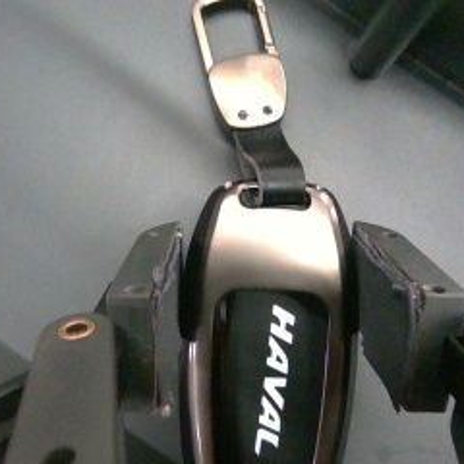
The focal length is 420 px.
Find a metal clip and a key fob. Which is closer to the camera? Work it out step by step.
Metal clip: pixel (248, 80), depth ≈ 12.1 cm
Key fob: pixel (267, 314), depth ≈ 8.5 cm
Depths: 8.5 < 12.1
Closer to the camera: key fob
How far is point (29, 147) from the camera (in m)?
0.12
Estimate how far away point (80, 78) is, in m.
0.12
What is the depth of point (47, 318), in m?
0.12
